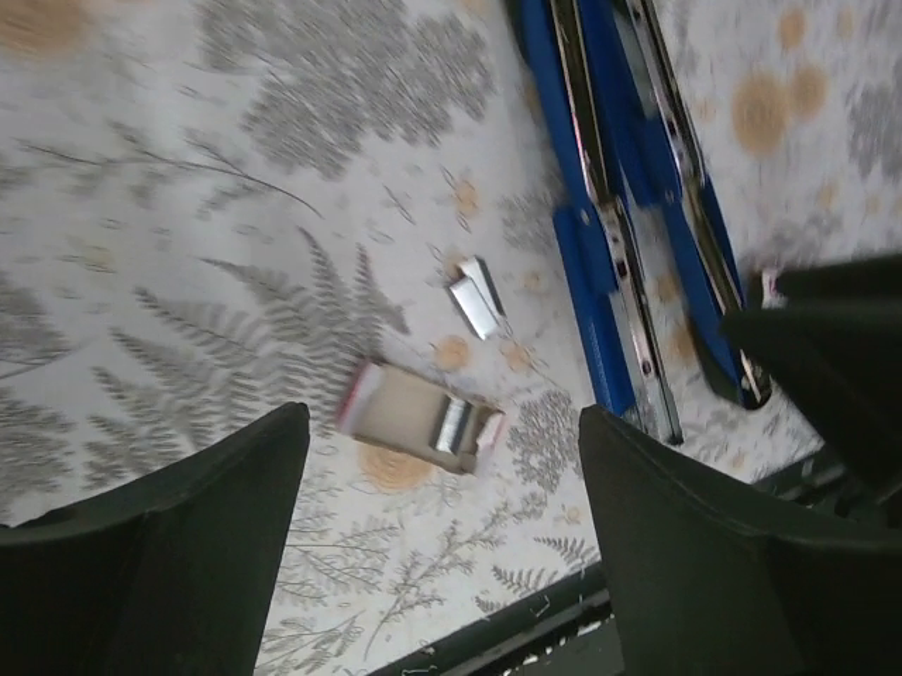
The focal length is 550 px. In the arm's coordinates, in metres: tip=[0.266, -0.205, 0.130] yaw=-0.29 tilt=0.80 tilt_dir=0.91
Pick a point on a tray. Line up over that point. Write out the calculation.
Tray: pixel (416, 418)
Spot straight below the gripper: (353, 349)
Error right in the picture ≈ 0.031 m
Error up in the picture ≈ -0.037 m
Picture right, in the arm's axes = (cos(yaw), sin(yaw)) = (cos(-0.29), sin(-0.29)) = (0.958, -0.286)
Picture up, in the arm's axes = (-sin(yaw), cos(yaw)) = (0.286, 0.958)
Move = error right × picture right + error up × picture up = 0.031 × (0.958, -0.286) + (-0.037) × (0.286, 0.958) = (0.019, -0.044) m
Target = tip + move = (0.266, -0.205) + (0.019, -0.044) = (0.285, -0.249) m
Length of the move = √(0.019² + (-0.044)²) = 0.048 m
Lined up before the move (within 0.02 m)? 0.048 ≥ 0.02, so no
